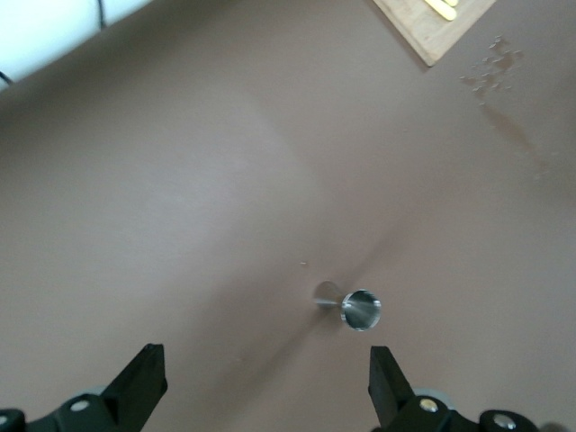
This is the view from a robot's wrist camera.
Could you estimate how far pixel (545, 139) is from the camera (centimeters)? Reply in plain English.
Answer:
In this image, the depth of pixel (545, 139) is roughly 64.8 cm.
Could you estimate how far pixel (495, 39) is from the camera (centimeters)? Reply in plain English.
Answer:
In this image, the depth of pixel (495, 39) is roughly 62.6 cm.
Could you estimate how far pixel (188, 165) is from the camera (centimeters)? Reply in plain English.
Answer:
In this image, the depth of pixel (188, 165) is roughly 46.5 cm.
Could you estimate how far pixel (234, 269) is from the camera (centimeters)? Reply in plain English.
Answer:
In this image, the depth of pixel (234, 269) is roughly 47.4 cm.
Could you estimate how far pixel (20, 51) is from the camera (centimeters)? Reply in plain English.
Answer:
In this image, the depth of pixel (20, 51) is roughly 38.9 cm.
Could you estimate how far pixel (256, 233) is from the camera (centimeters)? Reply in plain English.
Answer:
In this image, the depth of pixel (256, 233) is roughly 48.5 cm.
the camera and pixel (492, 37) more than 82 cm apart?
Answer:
no
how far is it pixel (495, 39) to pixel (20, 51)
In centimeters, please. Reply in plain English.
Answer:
A straight line from pixel (495, 39) to pixel (20, 51) would be 72.9 cm long.
